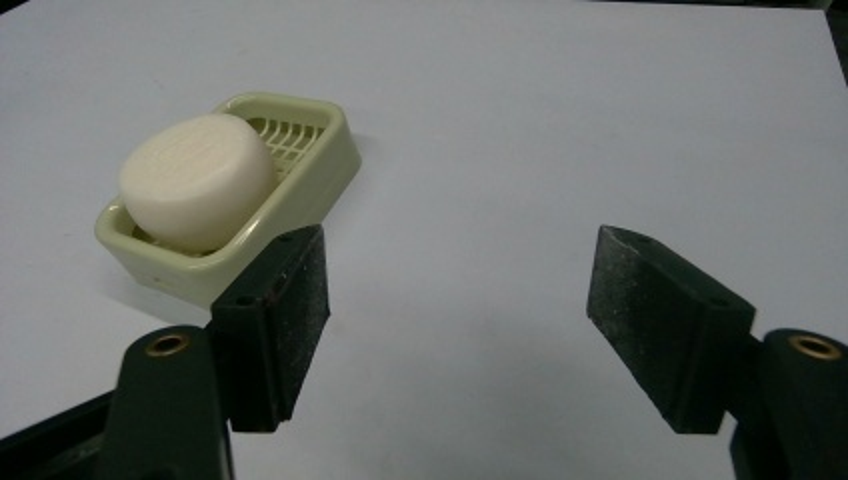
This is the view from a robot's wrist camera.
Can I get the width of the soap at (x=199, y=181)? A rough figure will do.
Looks like 0.06 m.
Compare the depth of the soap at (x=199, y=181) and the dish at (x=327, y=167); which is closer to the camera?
The soap is in front.
